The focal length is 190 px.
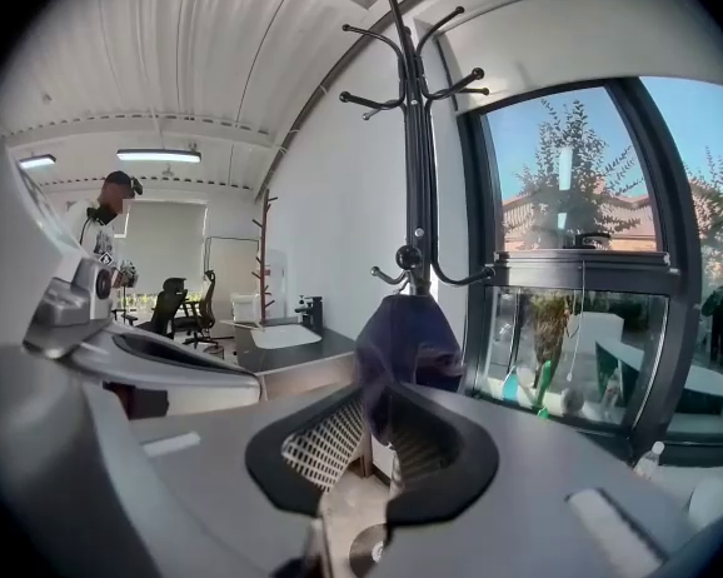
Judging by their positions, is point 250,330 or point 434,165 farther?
point 250,330

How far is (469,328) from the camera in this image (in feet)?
2.077

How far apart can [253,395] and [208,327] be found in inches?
118.15

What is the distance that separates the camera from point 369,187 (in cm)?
72.9

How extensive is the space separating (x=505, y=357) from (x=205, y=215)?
4.263 metres

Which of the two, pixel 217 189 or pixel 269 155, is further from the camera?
pixel 217 189

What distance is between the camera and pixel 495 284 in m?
0.602

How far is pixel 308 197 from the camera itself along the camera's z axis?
124.5 centimetres

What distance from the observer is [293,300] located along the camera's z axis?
1.452m

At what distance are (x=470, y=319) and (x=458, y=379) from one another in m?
0.532

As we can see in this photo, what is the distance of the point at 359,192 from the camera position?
0.785 m

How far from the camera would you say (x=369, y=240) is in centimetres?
72.8

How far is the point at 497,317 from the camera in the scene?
2.309ft

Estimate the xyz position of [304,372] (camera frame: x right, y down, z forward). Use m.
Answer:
(-0.189, 0.272, 0.580)

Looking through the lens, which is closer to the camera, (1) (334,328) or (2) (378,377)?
(2) (378,377)

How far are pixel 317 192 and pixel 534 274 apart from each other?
1.226 meters

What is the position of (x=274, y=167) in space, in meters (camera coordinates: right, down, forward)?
(-1.264, -1.746, 2.331)

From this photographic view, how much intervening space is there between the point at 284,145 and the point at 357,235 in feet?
6.995

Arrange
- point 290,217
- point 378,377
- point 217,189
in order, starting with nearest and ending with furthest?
1. point 378,377
2. point 290,217
3. point 217,189

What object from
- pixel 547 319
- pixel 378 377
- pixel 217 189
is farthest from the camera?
pixel 217 189

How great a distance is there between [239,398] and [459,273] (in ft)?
2.150

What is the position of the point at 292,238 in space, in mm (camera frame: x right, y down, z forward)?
(-567, -412, 1473)

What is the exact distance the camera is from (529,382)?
0.583m
